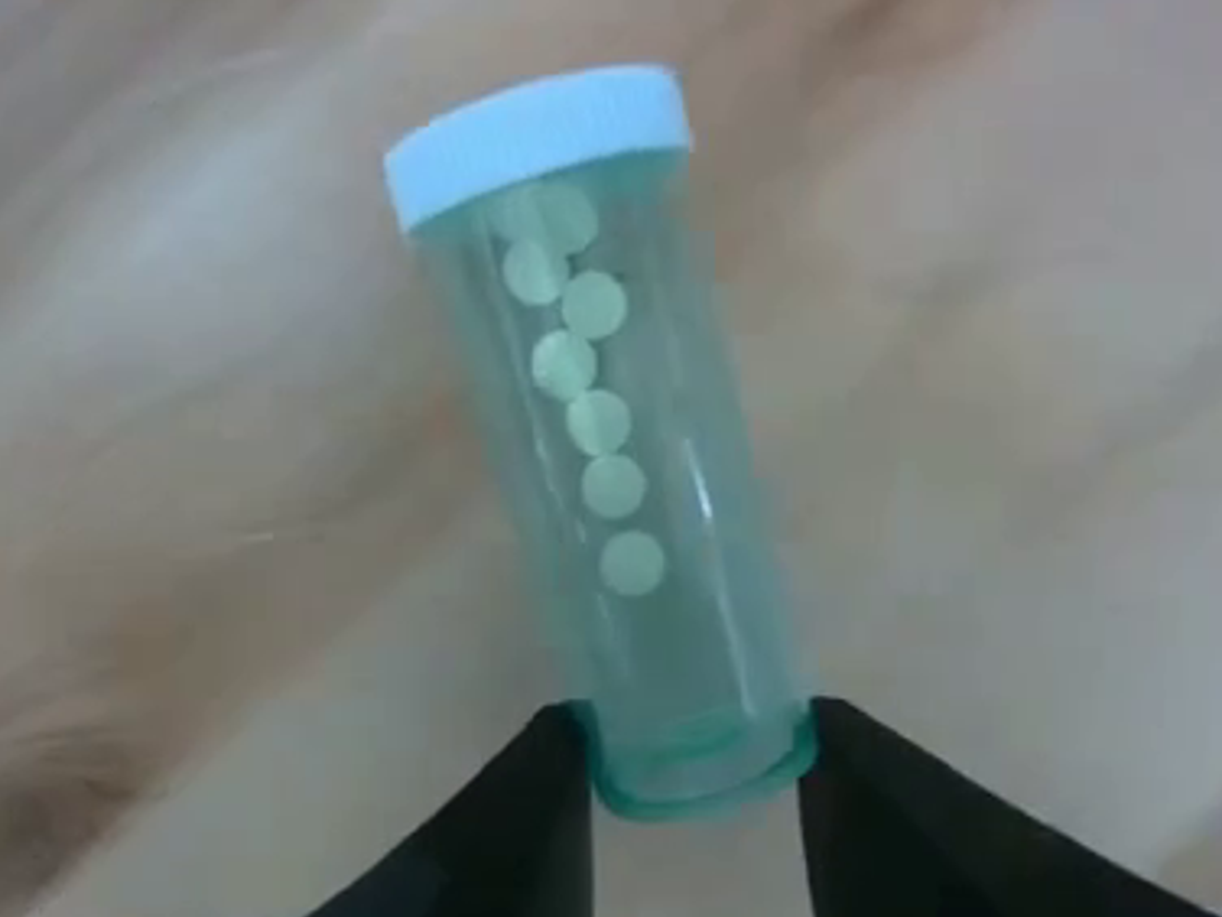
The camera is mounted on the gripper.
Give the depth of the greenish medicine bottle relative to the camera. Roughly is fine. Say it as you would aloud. Eight centimetres.
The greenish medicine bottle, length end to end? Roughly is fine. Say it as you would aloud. Six centimetres.
